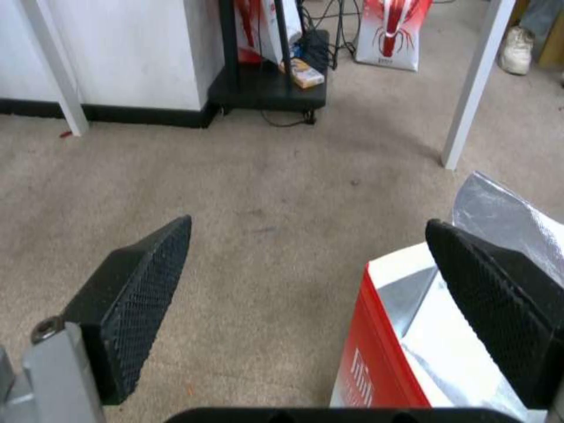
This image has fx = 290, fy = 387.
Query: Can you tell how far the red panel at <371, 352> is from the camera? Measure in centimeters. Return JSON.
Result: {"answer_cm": 22}
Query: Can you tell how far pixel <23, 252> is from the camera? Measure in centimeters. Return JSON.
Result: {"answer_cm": 66}
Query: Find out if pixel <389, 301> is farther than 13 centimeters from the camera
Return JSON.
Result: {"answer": true}
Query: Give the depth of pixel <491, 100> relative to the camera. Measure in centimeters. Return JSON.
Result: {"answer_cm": 114}
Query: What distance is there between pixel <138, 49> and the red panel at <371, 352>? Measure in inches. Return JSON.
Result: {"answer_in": 39}
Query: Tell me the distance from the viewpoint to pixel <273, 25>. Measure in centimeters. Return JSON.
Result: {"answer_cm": 97}
